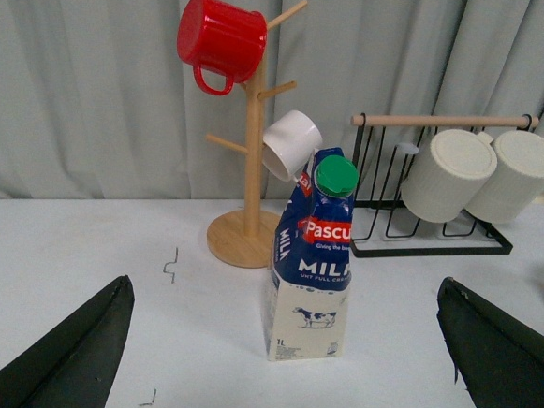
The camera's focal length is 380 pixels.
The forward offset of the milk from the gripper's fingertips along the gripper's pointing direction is 149 millimetres.
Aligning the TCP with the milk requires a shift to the right.
